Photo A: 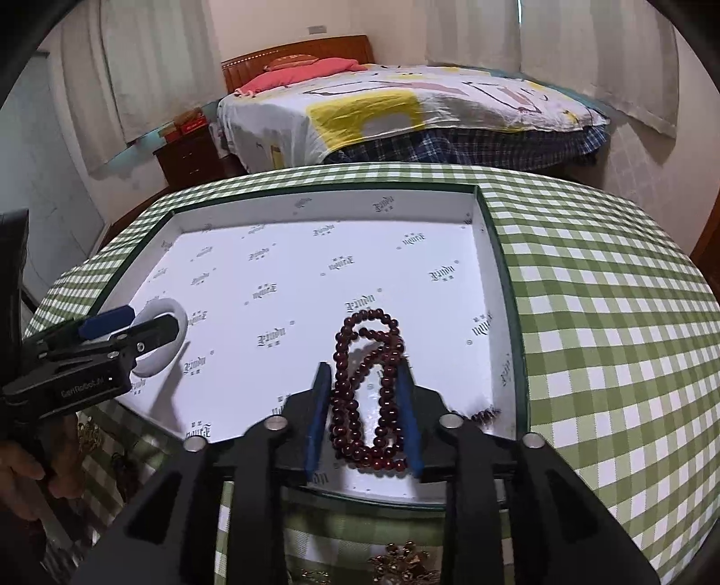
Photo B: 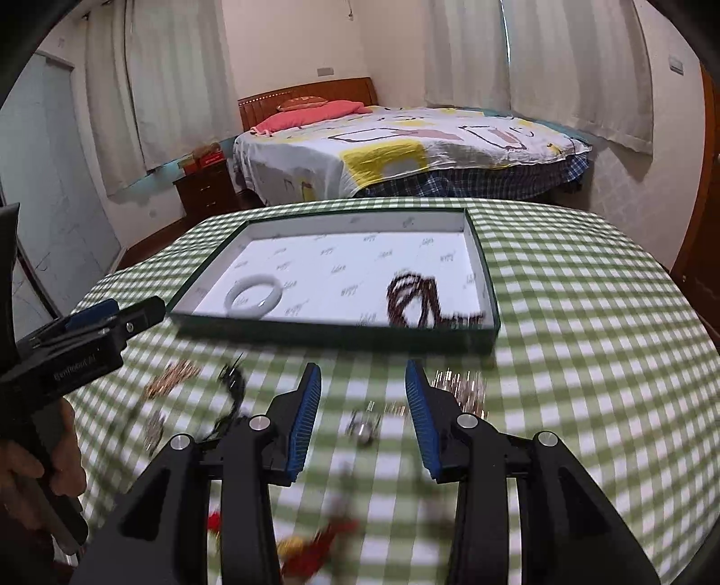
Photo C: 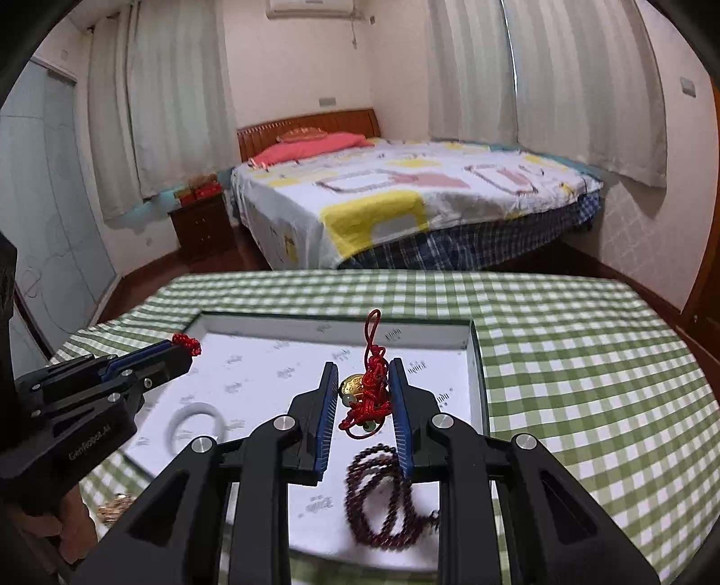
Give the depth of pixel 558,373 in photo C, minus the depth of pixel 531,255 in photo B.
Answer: -8.1 cm.
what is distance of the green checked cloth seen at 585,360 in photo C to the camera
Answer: Roughly 21.7 cm.
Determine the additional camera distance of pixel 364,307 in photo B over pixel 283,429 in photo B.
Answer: Roughly 18.5 cm.
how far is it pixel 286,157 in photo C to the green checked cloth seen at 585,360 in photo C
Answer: Roughly 201.9 cm.
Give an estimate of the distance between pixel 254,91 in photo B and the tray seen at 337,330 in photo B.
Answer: Roughly 264.8 cm.
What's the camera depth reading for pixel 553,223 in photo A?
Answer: Roughly 21.5 cm.
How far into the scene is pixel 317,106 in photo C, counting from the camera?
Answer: Roughly 211.6 cm.
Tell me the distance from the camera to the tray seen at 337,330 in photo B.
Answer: Roughly 20.6 cm.
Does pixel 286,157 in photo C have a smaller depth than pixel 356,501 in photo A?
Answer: No.
